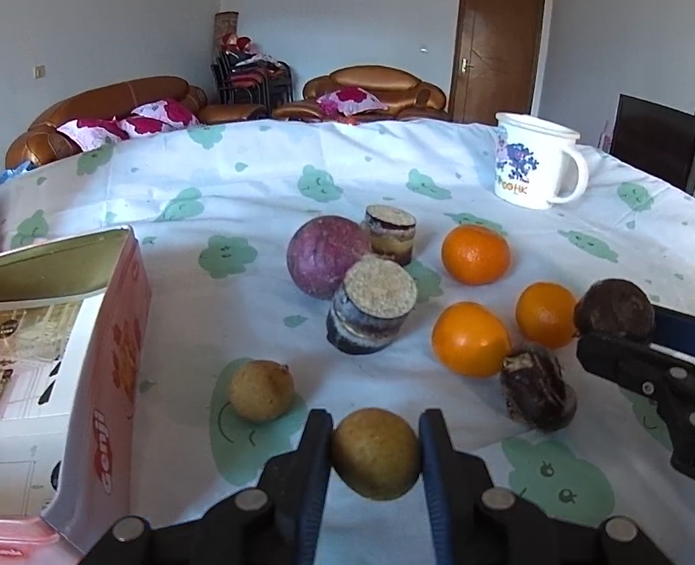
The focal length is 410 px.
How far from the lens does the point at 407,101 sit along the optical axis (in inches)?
137.45

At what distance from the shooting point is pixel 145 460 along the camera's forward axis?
144mm

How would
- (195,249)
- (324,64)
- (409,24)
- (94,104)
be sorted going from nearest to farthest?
(195,249) → (94,104) → (409,24) → (324,64)

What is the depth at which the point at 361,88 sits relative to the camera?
11.646ft

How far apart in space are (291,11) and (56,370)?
4617 millimetres

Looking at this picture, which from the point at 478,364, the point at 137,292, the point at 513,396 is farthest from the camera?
the point at 137,292

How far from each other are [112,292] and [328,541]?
14.4 centimetres

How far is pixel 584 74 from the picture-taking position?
257.1cm

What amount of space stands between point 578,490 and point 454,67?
4439mm

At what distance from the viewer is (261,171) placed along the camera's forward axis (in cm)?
42.4

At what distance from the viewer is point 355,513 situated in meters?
0.130

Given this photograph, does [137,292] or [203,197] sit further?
[203,197]

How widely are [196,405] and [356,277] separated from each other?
0.316ft

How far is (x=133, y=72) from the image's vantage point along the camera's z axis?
281.7cm

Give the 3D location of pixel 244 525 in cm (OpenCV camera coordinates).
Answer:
(-2.1, 4.6, 6.7)

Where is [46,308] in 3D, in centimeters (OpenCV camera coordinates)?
(-20.9, 1.3, 22.8)

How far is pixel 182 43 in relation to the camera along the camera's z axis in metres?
3.330

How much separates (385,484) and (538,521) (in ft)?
0.142

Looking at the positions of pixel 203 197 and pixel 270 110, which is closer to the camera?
pixel 203 197

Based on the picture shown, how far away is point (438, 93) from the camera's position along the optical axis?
356.3 cm

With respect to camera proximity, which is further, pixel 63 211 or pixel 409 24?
pixel 409 24

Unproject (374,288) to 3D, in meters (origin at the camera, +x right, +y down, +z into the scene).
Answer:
(0.013, 0.003, 0.196)

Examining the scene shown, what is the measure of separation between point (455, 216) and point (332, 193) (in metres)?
0.127
